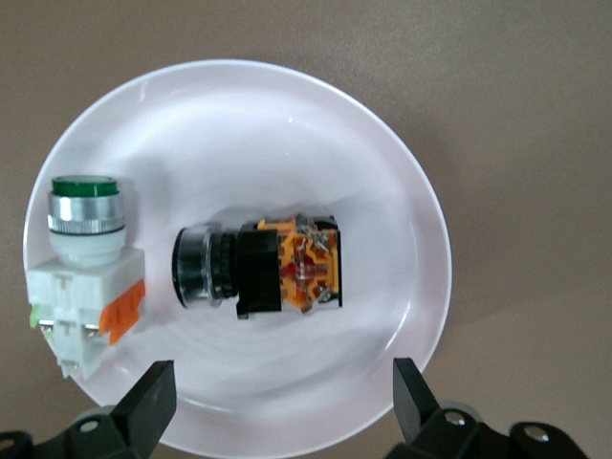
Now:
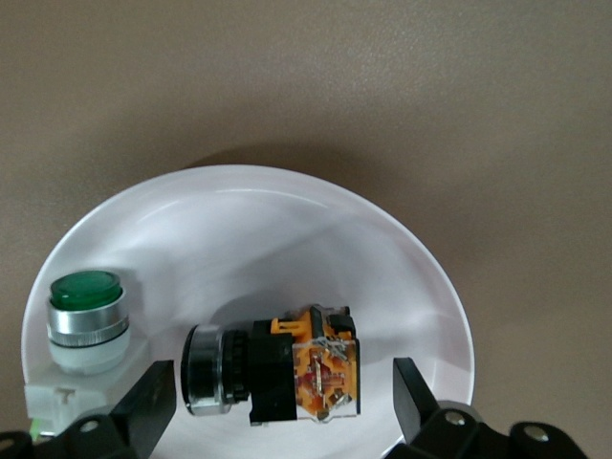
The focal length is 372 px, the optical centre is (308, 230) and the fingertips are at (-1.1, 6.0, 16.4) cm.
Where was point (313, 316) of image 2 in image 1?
[298, 219]
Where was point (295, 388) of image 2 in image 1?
[280, 279]
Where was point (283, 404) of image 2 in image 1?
[268, 295]
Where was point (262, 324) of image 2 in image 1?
[249, 225]
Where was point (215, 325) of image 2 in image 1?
[205, 227]
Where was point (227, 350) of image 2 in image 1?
[215, 247]
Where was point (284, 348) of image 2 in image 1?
[270, 243]
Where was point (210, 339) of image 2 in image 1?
[199, 235]
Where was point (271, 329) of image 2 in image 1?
[257, 226]
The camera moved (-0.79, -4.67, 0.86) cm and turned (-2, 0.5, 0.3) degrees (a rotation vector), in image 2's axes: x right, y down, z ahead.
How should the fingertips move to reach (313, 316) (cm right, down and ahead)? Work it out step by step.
Same point in image 1: (298, 219)
Lens distortion: small
Corrected for the turn = (298, 219) rotated by (2, -0.5, -0.3) degrees = (295, 206)
Shift in y = 206 - 316 = -110 px
Pixels from centre = 206 - 230 = -24 px
Depth = (focal length * move down - pixels from centre * move ahead) / shift = (372 * (-4.67) - (-24) * 0.86) / (-110) = (-1737.24 - (-20.64)) / (-110) = -1716.6 / (-110) = 15.6 cm
Right of the camera = (x - centre x) * depth / focal length = (313 - 308) * 15.6 / 372 = 0.2 cm
Down from the camera = (y - centre y) * depth / focal length = (316 - 230) * 15.6 / 372 = 3.6 cm
Offset = (right, down, depth) - fingertips = (0.2, 3.6, 15.6) - (-1.1, 6.0, 16.4) = (1.3, -2.4, -0.8) cm
Would the fingertips close on that exact spot? no
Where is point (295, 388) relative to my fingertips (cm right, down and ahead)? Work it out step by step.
Same point in image 1: (280, 279)
Lens distortion: small
Corrected for the turn = (280, 279) rotated by (2, -0.5, -0.3) degrees = (277, 266)
Shift in y = 266 - 388 = -122 px
Pixels from centre = 266 - 230 = 36 px
Depth = (focal length * move down - pixels from centre * move ahead) / shift = (372 * (-4.67) - 36 * 0.86) / (-122) = (-1737.24 - 30.96) / (-122) = -1768.2 / (-122) = 14.5 cm
Right of the camera = (x - centre x) * depth / focal length = (295 - 308) * 14.5 / 372 = -0.5 cm
Down from the camera = (y - centre y) * depth / focal length = (388 - 230) * 14.5 / 372 = 6.2 cm
Offset = (right, down, depth) - fingertips = (-0.5, 6.2, 14.5) - (-1.1, 6.0, 16.4) = (0.6, 0.2, -1.9) cm
Would the fingertips close on that exact spot? yes
